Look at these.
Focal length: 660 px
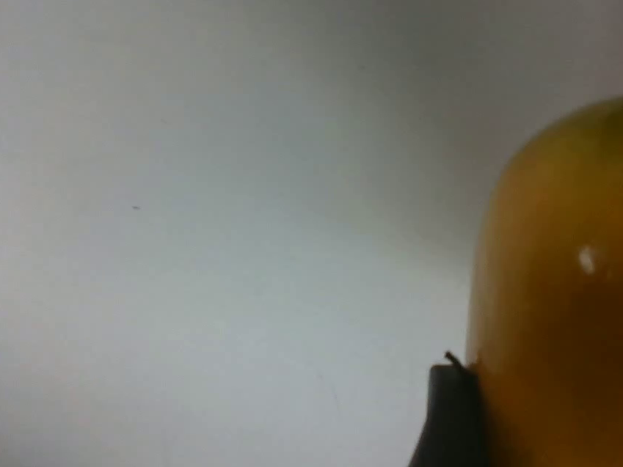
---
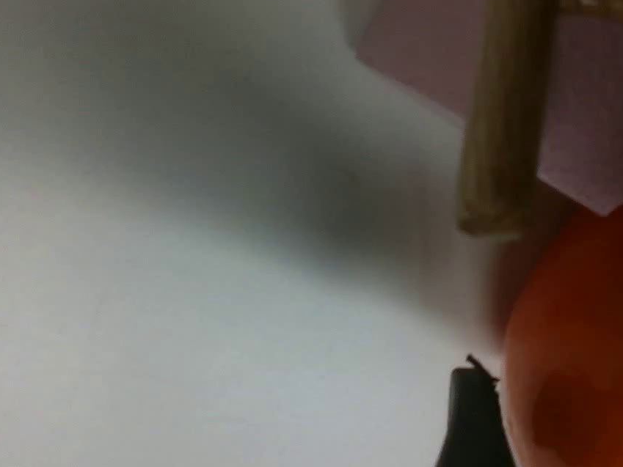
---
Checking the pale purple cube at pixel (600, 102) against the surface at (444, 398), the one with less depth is the pale purple cube at pixel (600, 102).
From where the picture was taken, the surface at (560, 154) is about 10.3 centimetres away.
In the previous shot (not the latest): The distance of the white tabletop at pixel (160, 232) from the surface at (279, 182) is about 3.2 centimetres.
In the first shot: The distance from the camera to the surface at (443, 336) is 19.2 centimetres.
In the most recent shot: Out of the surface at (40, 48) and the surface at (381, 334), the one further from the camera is the surface at (381, 334).
